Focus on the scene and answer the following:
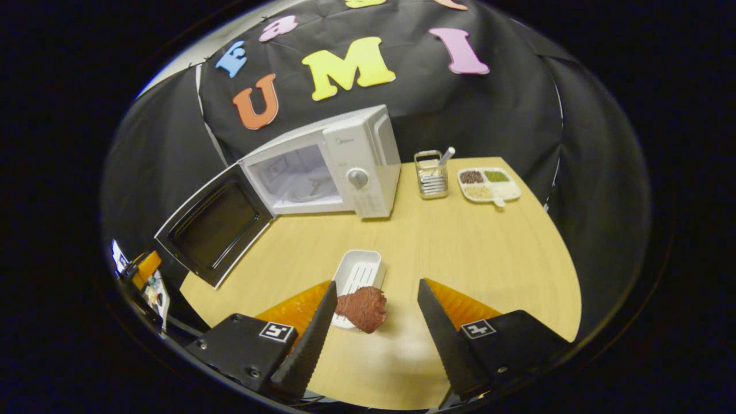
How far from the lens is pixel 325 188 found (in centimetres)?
55.1

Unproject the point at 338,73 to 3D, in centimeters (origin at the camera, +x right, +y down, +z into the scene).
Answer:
(-13.6, -64.5, 55.2)

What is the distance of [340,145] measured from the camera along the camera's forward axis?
312 mm

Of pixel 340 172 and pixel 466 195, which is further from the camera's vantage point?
pixel 466 195

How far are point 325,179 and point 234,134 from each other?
804mm

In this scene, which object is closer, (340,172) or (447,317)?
(447,317)

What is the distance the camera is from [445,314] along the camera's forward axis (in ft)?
0.282

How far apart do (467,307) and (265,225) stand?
597 millimetres

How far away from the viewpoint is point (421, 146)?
2.333ft

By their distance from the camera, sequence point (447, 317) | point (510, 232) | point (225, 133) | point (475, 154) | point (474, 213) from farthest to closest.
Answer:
1. point (225, 133)
2. point (475, 154)
3. point (474, 213)
4. point (510, 232)
5. point (447, 317)

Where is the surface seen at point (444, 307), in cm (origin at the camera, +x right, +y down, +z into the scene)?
(4.5, 6.8, 9.4)

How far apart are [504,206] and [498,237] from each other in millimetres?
109

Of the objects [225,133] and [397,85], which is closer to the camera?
[397,85]

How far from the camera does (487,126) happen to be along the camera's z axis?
564mm

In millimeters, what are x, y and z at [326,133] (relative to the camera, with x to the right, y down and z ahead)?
(-82, -159, 300)

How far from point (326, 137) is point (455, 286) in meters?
0.365

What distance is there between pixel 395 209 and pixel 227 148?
117.2 centimetres

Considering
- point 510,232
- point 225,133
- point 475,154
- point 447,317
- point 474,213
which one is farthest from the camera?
point 225,133

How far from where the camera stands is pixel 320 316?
93 millimetres

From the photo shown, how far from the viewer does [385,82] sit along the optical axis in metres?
0.555

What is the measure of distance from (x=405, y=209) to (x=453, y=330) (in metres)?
0.386

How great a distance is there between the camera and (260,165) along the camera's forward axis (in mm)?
497

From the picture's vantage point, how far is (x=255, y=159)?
0.419 meters
